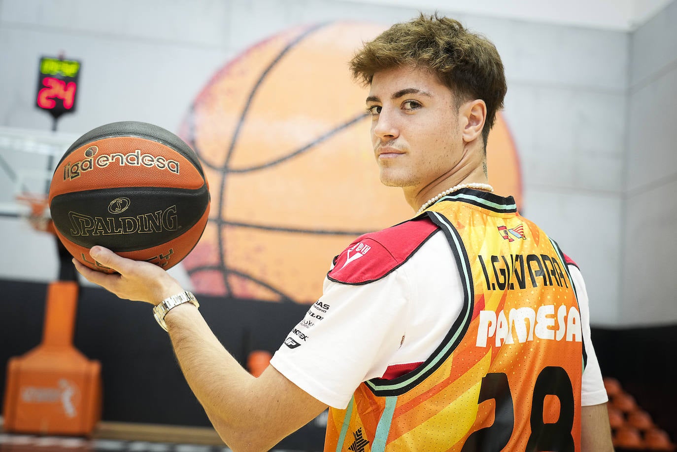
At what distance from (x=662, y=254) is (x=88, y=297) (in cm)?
469

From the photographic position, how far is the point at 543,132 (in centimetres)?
554

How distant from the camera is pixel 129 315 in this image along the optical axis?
186 inches

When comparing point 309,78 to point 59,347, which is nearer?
point 59,347

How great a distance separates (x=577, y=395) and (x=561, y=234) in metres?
4.73

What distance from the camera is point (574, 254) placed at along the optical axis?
5.44 meters

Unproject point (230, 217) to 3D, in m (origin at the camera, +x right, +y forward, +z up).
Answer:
(-0.90, 5.00, 0.07)

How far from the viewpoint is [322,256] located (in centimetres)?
508

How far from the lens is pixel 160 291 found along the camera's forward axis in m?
1.02

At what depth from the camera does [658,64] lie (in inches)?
210

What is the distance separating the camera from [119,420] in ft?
15.2

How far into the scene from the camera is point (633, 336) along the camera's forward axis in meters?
5.09

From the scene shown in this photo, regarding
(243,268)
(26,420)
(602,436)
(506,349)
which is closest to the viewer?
(506,349)

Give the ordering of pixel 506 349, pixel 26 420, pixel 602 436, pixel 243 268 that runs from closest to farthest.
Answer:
pixel 506 349 → pixel 602 436 → pixel 26 420 → pixel 243 268

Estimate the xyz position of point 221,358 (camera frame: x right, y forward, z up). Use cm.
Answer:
(-17, 89, -20)

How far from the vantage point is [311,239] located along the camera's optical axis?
16.6 ft

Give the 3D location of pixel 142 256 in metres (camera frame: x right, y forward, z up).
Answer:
(-0.36, 1.12, -0.06)

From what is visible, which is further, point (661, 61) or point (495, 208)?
point (661, 61)

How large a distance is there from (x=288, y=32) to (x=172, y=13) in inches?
40.3

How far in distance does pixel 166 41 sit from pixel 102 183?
14.7 ft

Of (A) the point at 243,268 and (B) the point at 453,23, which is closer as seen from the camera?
(B) the point at 453,23

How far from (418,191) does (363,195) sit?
4090 millimetres

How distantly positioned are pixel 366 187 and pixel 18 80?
3031 mm
